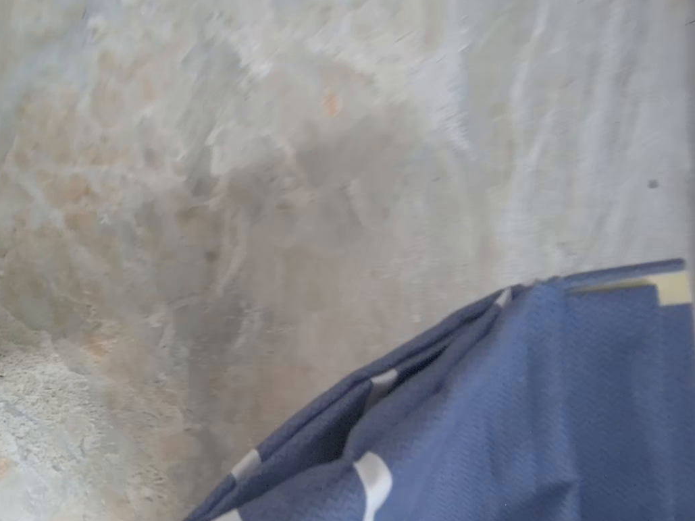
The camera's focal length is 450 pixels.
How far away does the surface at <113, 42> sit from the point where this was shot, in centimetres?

About 14.6 centimetres

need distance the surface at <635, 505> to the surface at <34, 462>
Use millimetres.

About 196 millimetres

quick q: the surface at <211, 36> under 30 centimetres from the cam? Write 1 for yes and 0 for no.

1

